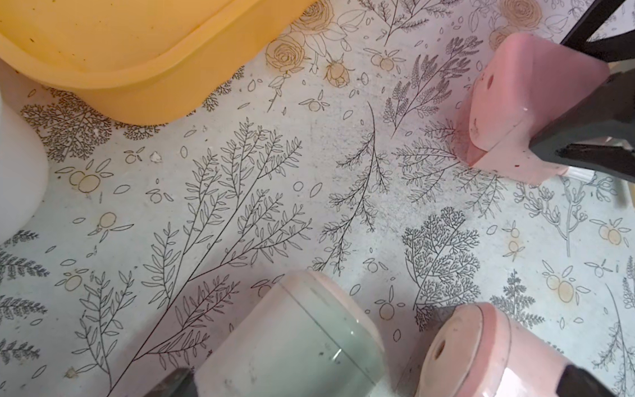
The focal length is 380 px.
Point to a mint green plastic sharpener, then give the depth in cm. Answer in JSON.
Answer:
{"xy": [289, 361], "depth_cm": 13.4}

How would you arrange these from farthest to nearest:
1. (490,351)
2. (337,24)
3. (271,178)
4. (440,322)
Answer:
(337,24) → (271,178) → (440,322) → (490,351)

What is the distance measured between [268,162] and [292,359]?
5.21 inches

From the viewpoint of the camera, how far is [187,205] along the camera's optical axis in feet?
0.779

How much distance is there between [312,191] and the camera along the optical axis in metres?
0.238

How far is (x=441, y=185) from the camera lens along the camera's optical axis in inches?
9.37

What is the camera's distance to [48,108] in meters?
0.252

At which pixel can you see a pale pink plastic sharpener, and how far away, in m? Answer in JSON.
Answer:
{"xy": [478, 378], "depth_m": 0.133}

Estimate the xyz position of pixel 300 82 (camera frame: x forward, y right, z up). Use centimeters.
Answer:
(25.7, -1.0, 7.4)

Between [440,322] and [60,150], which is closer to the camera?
[440,322]

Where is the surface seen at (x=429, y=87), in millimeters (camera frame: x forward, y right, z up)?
(255, 80, 75)

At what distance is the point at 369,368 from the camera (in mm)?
138

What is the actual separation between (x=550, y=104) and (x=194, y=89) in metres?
0.192

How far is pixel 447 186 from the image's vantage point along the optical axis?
0.238 meters

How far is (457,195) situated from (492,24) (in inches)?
5.48

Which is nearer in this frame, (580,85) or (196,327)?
(580,85)

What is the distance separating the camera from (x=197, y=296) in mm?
225

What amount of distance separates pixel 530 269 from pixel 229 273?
182 mm

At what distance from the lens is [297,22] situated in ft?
0.876
